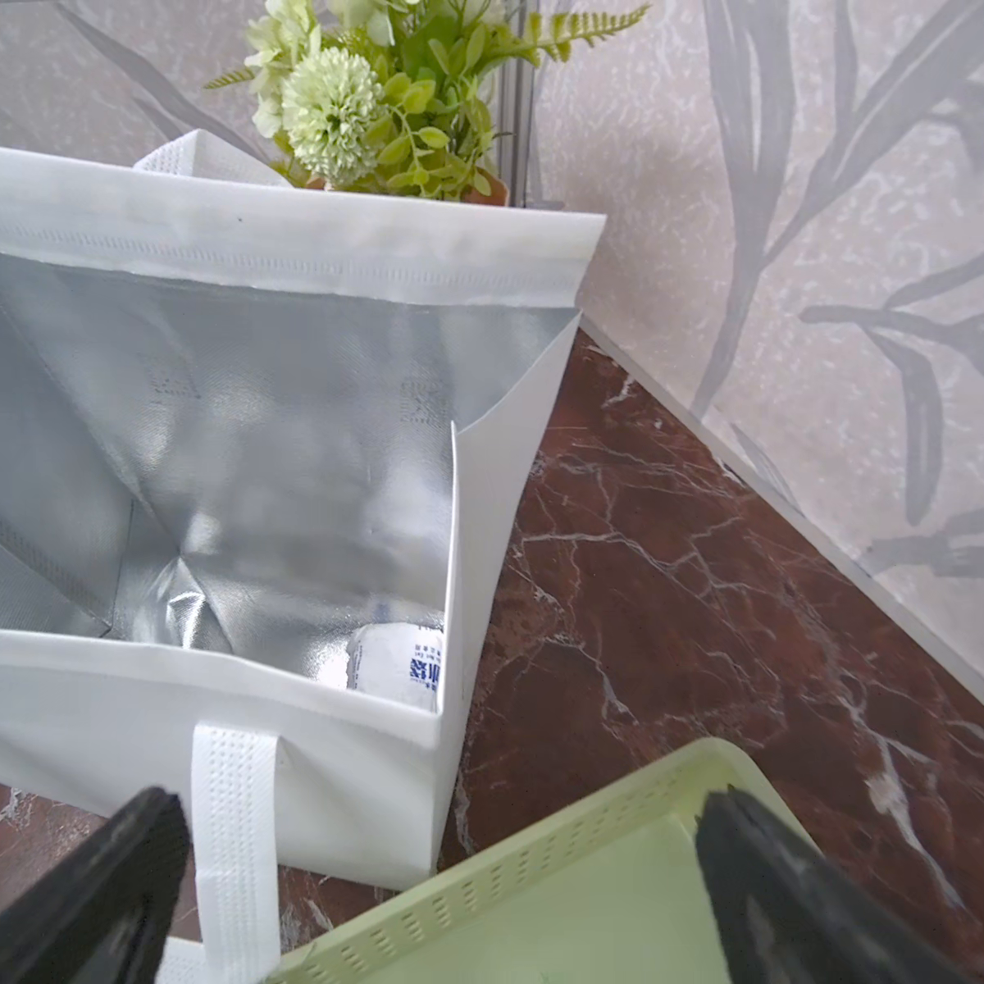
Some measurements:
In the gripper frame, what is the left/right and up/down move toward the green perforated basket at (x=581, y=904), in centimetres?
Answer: right 7.6cm / down 23.5cm
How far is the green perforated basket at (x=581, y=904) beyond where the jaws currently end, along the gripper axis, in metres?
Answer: 0.117m
